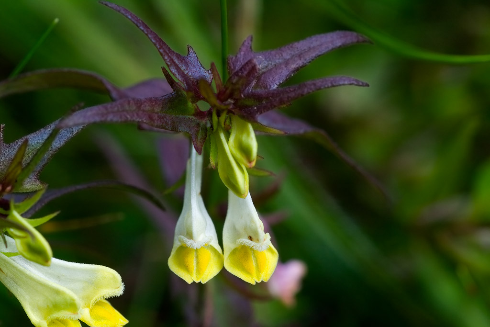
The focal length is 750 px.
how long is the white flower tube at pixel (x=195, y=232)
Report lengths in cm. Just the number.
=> 1.7
